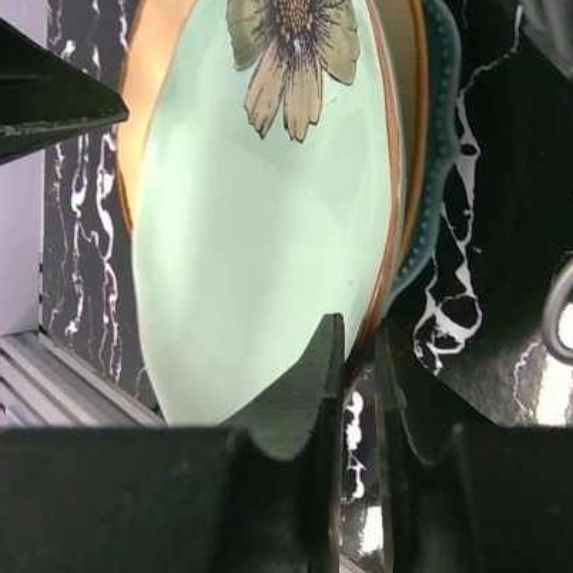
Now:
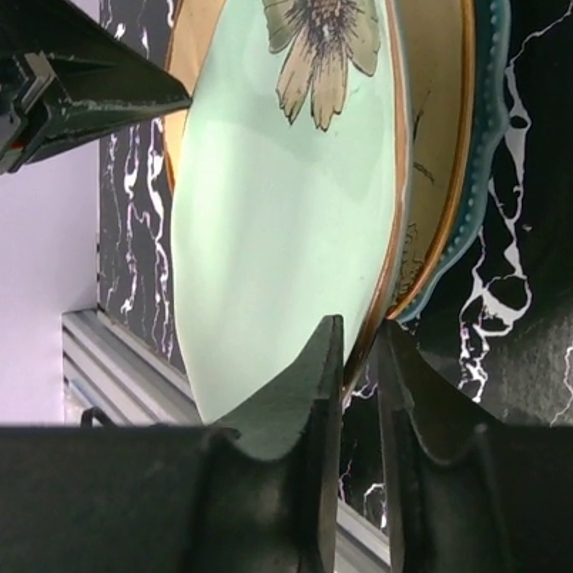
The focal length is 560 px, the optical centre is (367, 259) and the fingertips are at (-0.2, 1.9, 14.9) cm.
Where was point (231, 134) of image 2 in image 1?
[196, 151]
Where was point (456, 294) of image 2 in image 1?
[410, 313]
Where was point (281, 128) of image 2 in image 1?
[251, 143]
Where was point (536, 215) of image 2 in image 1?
[485, 238]
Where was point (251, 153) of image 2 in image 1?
[218, 168]
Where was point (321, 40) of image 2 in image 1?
[292, 54]
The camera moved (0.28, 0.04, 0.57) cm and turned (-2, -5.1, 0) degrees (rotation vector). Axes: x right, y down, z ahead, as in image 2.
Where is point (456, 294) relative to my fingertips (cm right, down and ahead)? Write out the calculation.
In image 1: (410, 313)
Lens distortion: small
Corrected for the turn = (410, 313) rotated by (2, 5.1, 0) degrees = (460, 294)
Shift in x = 460 − 456 = 4 px, too small to triangulate
Estimated depth ≈ 22.6 cm
Right of the camera = (x − centre x) × depth ÷ focal length = (456 − 367) × 22.6 ÷ 560 = 3.6 cm
Down from the camera = (y − centre y) × depth ÷ focal length = (294 − 259) × 22.6 ÷ 560 = 1.4 cm
Offset = (right, down, depth) − fingertips = (3.6, 1.4, 22.6) − (-0.2, 1.9, 14.9) = (3.8, -0.5, 7.7) cm
Is that point where the fingertips would close? no
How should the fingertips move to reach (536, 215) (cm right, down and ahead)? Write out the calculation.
In image 1: (485, 238)
Lens distortion: small
Corrected for the turn = (485, 238) rotated by (2, 5.1, 0) degrees = (538, 218)
Shift in y = 218 − 215 = 3 px, too small to triangulate
Estimated depth ≈ 19.8 cm
Right of the camera = (x − centre x) × depth ÷ focal length = (536 − 367) × 19.8 ÷ 560 = 6.0 cm
Down from the camera = (y − centre y) × depth ÷ focal length = (215 − 259) × 19.8 ÷ 560 = -1.6 cm
Offset = (right, down, depth) − fingertips = (6.0, -1.6, 19.8) − (-0.2, 1.9, 14.9) = (6.2, -3.5, 4.9) cm
Is that point where the fingertips would close? no
